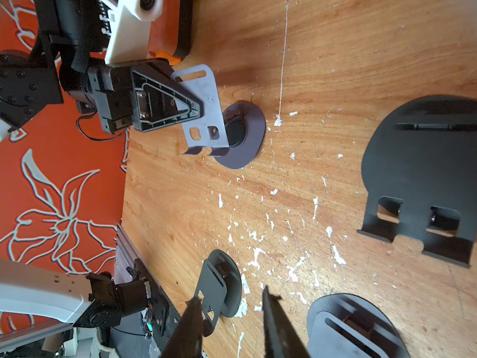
To point the jaws dead-on at the phone stand seen at [243, 137], how much should they move horizontally and vertically in the tool frame, in millimetres?
=> right: 12 / up: 4
offset fingertips→the black stand seen at [439, 165], gripper frame, all three axes
[millimetres]
=> right: 133 / up: 31 / forward: 72
Report the distance the phone stand seen at [243, 137] lies ahead of the fingertips along the gripper's heading. [millimetres]
=> 224
